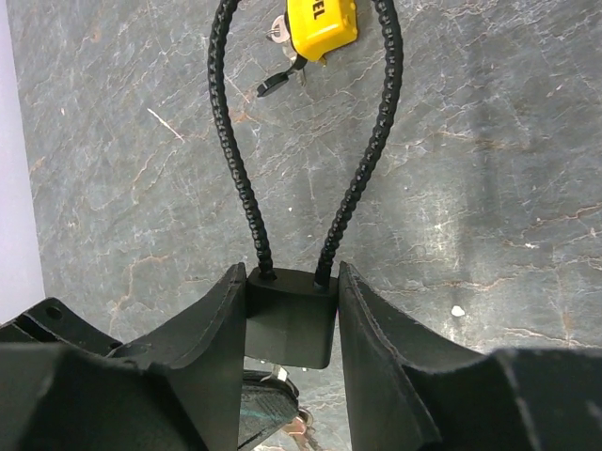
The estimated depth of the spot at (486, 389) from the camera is 39 mm.
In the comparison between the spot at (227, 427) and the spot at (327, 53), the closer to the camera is the spot at (227, 427).
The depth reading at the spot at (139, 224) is 437 mm.
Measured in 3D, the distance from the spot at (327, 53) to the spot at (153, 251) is 271 mm.
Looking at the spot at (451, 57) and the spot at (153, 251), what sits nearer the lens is the spot at (451, 57).
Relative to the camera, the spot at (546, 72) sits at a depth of 197 mm.
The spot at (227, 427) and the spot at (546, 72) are 210 mm apart.
